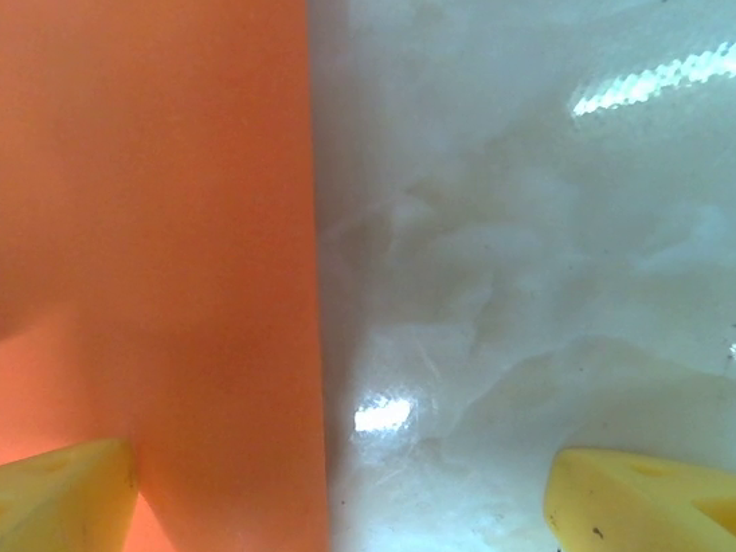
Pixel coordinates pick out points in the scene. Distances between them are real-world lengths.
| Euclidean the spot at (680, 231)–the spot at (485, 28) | 4.0 cm |
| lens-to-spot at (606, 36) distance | 7.0 cm |
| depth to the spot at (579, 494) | 8.7 cm |
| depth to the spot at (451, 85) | 7.4 cm |
